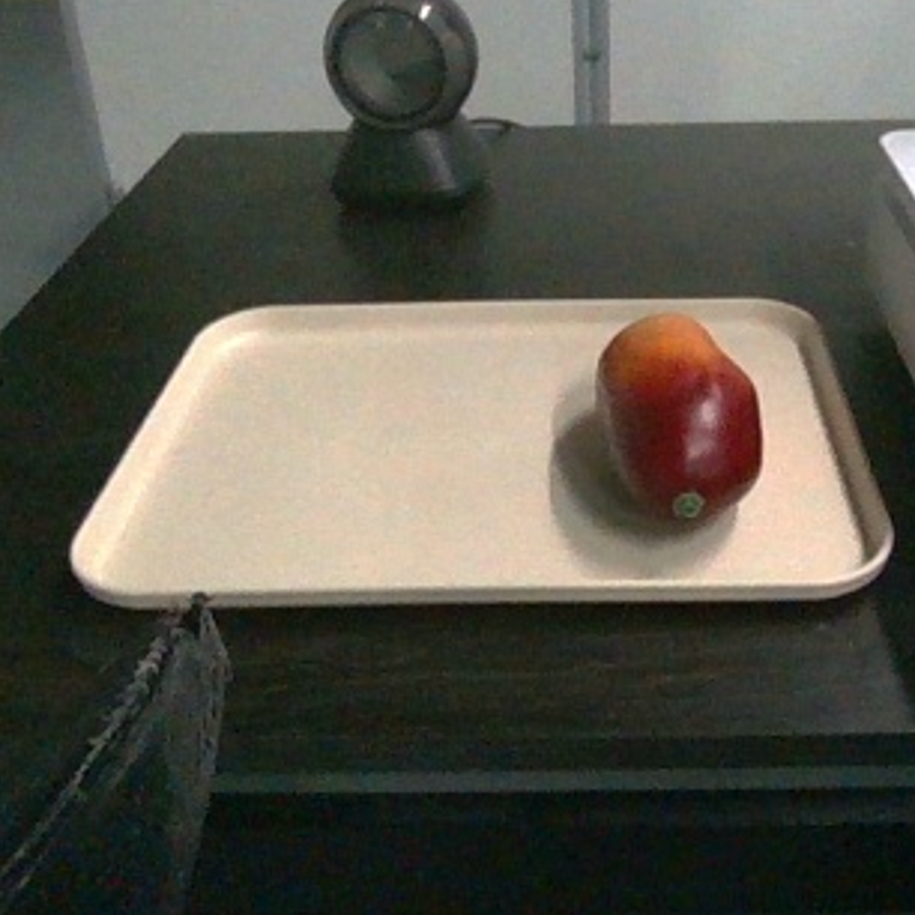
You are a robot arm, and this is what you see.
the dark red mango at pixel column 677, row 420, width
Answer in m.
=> 0.060
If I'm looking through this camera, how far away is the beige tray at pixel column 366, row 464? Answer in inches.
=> 19.8
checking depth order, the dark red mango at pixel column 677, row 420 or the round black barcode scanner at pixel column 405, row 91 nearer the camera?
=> dark red mango
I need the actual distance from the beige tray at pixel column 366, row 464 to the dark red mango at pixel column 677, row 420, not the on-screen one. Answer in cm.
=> 14.3
